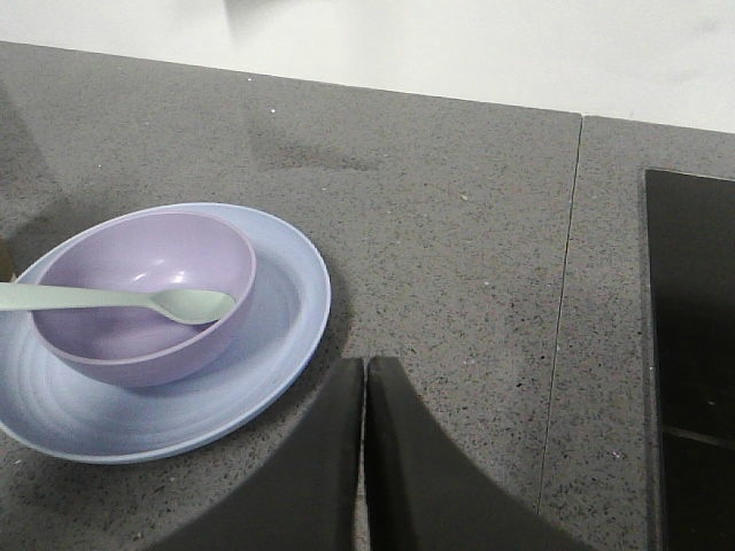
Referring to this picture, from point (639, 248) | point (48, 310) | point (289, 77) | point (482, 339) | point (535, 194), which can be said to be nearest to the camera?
point (48, 310)

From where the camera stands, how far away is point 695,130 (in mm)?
595

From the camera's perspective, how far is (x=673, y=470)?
1.015ft

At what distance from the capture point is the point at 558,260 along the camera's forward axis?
44.7 cm

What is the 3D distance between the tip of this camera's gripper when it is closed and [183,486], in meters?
0.237

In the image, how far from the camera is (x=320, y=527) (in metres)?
0.062

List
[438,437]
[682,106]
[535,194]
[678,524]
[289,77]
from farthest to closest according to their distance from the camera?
[289,77]
[682,106]
[535,194]
[678,524]
[438,437]

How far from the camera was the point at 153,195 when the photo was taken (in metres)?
0.532

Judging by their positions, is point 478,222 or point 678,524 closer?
point 678,524

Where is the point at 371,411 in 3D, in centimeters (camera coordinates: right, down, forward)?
(0.1, 2.7, 9.9)

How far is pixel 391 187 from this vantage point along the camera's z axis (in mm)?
530

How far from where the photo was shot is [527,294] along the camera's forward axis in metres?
0.417

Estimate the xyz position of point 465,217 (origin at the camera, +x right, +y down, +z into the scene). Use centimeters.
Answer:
(8.4, -3.3, 49.1)

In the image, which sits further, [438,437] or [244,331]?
[244,331]

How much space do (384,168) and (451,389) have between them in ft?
0.870

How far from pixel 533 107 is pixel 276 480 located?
0.631 metres

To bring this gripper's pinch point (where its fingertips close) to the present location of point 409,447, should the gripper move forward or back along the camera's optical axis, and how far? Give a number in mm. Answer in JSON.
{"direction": "back", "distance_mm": 38}

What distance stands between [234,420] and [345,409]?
234 mm

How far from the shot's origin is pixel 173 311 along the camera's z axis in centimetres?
37.0

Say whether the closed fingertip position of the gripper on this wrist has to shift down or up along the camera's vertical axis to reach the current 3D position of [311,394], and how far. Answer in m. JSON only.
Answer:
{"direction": "down", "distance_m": 0.056}

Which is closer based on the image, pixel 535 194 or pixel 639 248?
pixel 639 248

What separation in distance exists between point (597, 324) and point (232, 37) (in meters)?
0.545

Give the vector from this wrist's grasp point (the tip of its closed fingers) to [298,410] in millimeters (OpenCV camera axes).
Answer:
(-42, 64, 226)

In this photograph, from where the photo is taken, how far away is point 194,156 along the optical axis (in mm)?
582

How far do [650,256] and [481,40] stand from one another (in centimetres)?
30.1

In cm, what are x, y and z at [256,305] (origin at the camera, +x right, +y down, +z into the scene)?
(-7.9, 3.5, 40.5)

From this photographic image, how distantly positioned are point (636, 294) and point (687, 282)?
0.038m
